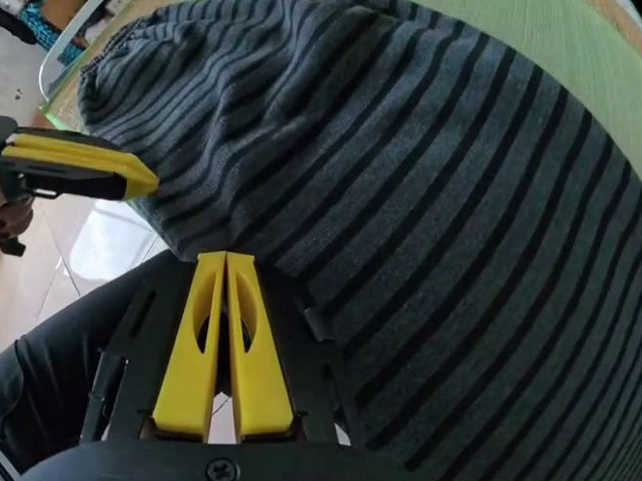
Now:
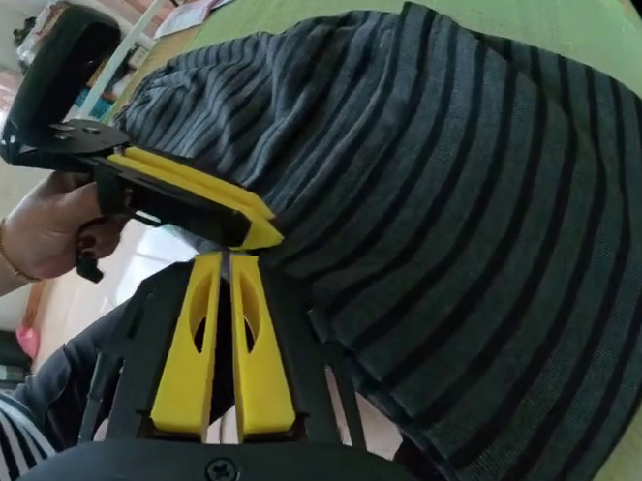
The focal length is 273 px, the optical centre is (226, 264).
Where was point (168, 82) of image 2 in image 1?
[152, 34]
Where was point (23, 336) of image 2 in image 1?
out of view
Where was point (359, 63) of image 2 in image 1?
[401, 57]
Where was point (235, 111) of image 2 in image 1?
[235, 79]
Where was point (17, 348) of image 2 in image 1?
out of view
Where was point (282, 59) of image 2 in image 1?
[305, 30]
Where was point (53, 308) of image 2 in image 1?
[6, 266]
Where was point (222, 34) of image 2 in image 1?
out of view
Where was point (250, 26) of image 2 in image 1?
out of view
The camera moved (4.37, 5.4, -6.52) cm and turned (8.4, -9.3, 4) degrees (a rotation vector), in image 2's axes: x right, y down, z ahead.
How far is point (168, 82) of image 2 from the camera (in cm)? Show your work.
In image 1: (152, 34)
Lens distortion: too large to triangulate
Depth ≈ 61.3 cm
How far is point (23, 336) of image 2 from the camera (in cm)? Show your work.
In image 1: out of view, so can't triangulate
Depth ≈ 375.2 cm
